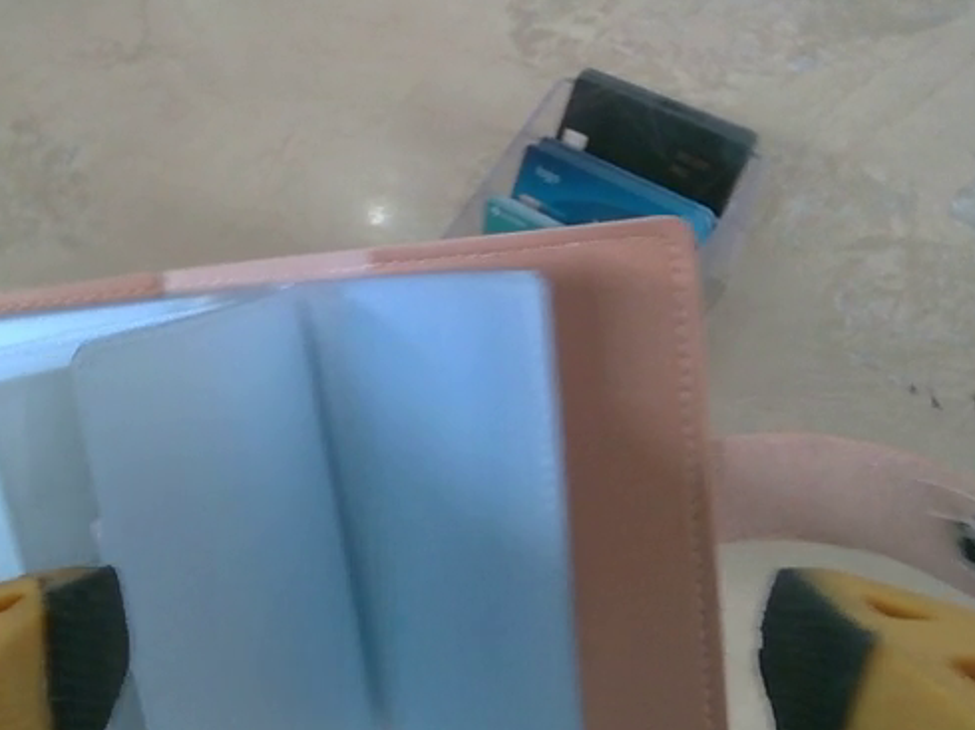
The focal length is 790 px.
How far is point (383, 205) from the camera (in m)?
0.434
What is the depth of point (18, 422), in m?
0.128
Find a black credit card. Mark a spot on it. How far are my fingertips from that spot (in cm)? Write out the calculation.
Where the fingertips would meet: at (440, 604), depth ≈ 9.4 cm
Black credit card: at (635, 128), depth ≈ 34.0 cm
Forward = object depth − fingertip depth = 34.0 − 9.4 = 24.6 cm
Right of the fingertips ≈ 8.7 cm
Down from the fingertips ≈ -11.8 cm
Total distance = √(forward² + right² + down²) = √(24.6² + 8.7² + (-11.8)²) = 28.6 cm
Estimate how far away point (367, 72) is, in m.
0.492
